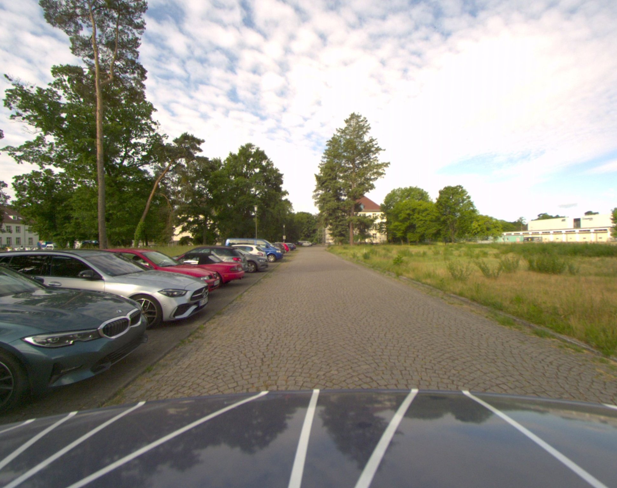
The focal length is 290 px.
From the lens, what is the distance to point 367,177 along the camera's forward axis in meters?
68.3

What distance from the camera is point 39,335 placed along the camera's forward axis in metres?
3.03

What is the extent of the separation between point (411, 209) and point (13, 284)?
235 feet

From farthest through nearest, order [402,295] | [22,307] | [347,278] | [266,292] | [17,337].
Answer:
[347,278] > [266,292] > [402,295] > [22,307] > [17,337]

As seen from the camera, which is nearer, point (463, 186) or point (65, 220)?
point (463, 186)

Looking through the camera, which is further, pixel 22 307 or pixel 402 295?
pixel 402 295

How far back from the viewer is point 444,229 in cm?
5376

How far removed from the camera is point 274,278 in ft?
46.4

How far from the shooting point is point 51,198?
200 feet

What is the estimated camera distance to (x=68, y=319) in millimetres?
3422

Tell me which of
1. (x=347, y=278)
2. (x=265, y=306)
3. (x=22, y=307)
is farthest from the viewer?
(x=347, y=278)

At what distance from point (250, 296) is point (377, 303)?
13.9 feet

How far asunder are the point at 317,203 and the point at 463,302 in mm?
63534

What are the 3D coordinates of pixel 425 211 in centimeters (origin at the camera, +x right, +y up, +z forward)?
(2616, 711, 6343)

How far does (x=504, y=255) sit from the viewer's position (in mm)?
23329

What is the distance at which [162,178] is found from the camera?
151 feet

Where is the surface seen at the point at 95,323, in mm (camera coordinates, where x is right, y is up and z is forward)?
(-2453, -918, 3449)

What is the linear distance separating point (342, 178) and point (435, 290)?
56.3 metres

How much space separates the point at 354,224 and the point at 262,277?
50491mm

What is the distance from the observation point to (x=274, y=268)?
63.8ft

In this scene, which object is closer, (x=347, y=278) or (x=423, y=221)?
(x=347, y=278)

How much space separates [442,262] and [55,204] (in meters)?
72.1

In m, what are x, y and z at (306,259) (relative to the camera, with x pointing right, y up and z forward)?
(-0.04, -1.45, 26.48)
